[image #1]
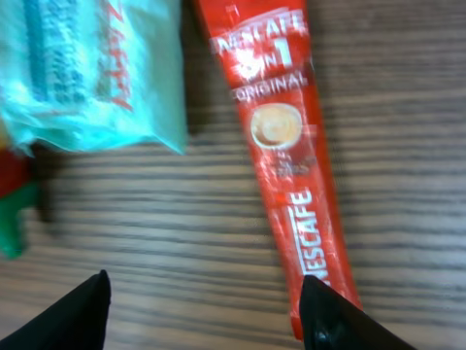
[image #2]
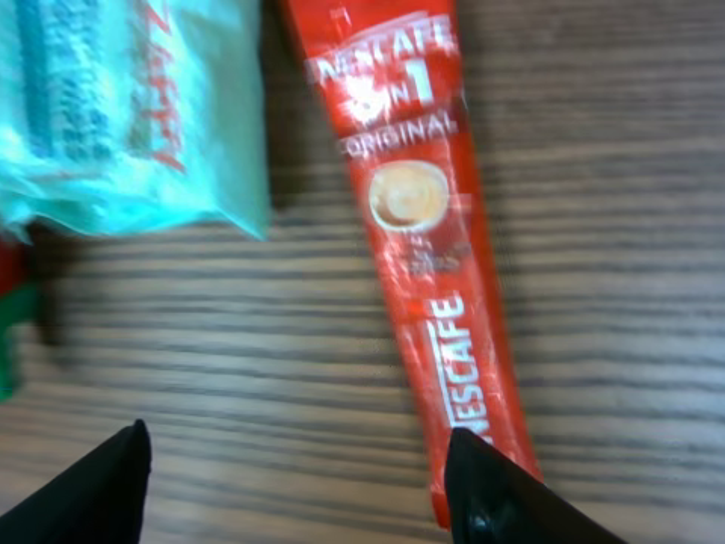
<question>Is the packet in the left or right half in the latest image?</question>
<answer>left</answer>
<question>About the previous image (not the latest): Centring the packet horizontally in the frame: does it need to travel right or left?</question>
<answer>right</answer>
